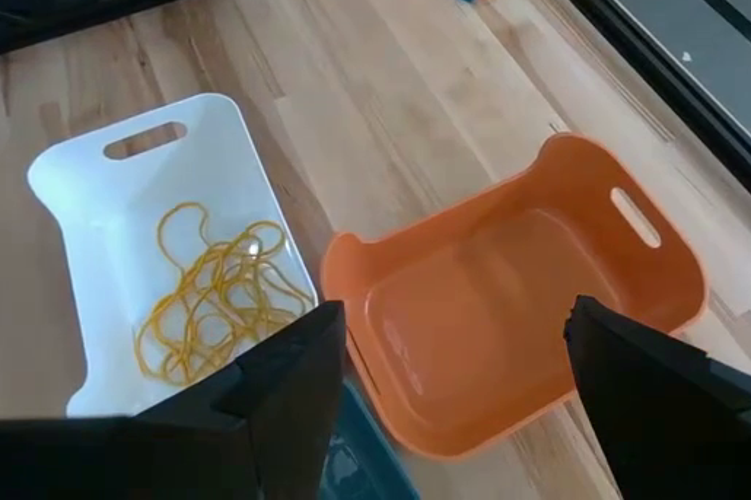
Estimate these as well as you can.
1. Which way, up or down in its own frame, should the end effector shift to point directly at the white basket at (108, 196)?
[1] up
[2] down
[2]
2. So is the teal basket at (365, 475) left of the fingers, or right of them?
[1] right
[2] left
[2]
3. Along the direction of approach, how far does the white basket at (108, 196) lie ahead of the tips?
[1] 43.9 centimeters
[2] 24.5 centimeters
[2]
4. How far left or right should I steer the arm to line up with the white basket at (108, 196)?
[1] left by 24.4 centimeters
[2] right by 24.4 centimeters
[1]
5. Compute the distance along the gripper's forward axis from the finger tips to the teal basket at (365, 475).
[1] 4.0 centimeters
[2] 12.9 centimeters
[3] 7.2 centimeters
[2]
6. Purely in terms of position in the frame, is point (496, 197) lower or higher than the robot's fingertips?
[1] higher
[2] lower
[1]
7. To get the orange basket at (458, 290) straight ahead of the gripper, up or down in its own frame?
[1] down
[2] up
[1]
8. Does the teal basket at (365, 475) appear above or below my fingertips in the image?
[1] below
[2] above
[1]
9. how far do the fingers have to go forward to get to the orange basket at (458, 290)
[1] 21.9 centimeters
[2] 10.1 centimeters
[1]
